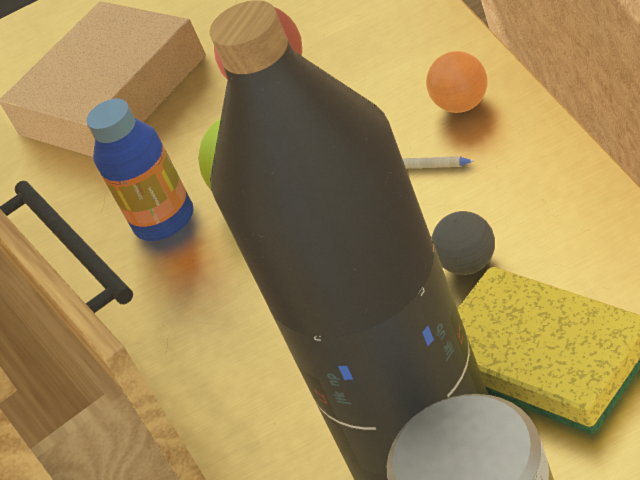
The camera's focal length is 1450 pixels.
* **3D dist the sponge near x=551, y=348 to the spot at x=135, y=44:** 19 inches.
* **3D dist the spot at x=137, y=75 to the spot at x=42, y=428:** 13 inches.
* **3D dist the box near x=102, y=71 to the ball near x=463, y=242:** 15 inches.
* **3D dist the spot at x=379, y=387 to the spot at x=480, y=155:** 12 inches.
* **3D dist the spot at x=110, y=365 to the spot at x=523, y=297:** 10 inches.
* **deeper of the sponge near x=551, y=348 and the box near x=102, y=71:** The box.
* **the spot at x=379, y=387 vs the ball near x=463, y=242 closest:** The spot at x=379, y=387.
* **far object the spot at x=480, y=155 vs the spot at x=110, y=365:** The spot at x=480, y=155.
